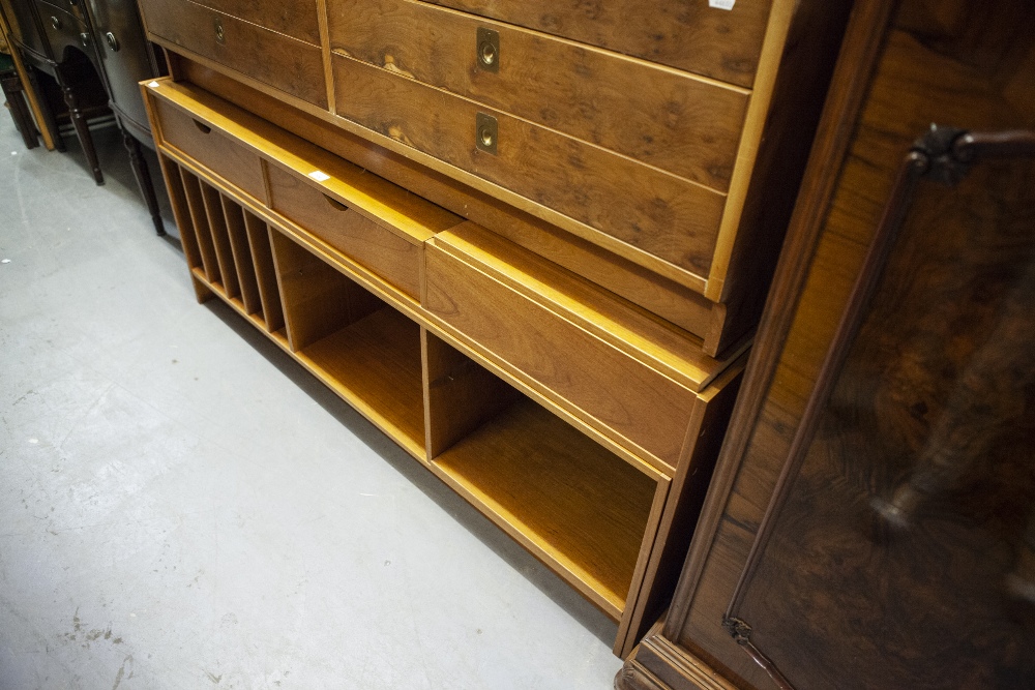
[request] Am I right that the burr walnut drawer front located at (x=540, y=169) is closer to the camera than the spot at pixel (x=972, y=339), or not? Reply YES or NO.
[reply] NO
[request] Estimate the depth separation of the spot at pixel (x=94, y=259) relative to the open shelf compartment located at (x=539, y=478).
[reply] 0.75 meters
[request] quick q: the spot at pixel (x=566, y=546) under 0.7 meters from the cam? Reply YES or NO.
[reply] NO
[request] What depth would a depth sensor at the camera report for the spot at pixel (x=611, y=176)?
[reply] 1.20 meters
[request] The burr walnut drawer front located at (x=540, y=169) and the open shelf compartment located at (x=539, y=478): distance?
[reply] 0.70 meters
